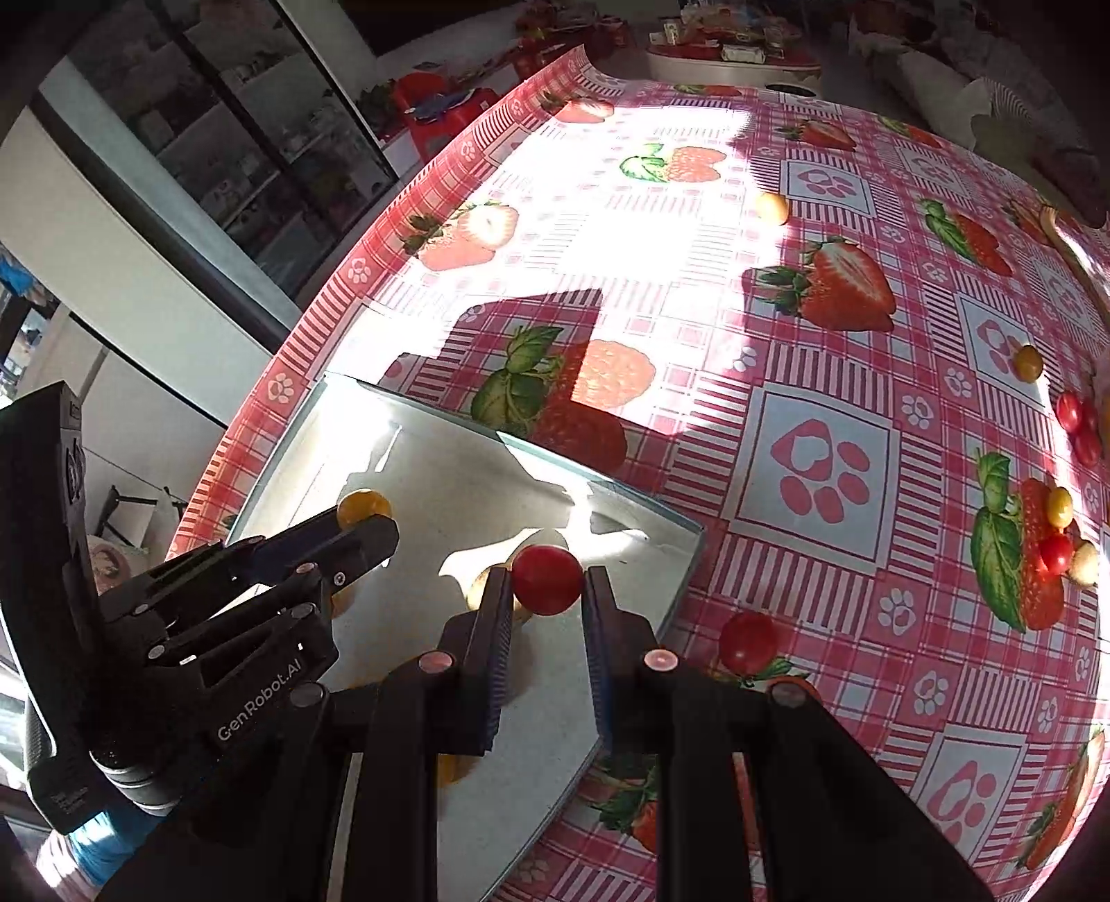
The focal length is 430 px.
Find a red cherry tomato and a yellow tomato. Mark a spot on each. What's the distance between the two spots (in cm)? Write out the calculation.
Red cherry tomato: at (545, 571), depth ≈ 11.8 cm
Yellow tomato: at (364, 502), depth ≈ 17.2 cm
Offset across the image ≈ 7.9 cm
Depth offset = 17.2 - 11.8 = 5.4 cm
Total distance = √(offset across the image² + depth offset²) = √(7.9² + 5.4²) = 9.6 cm
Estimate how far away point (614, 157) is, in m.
0.287
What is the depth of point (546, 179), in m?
0.296
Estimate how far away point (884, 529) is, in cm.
13.1
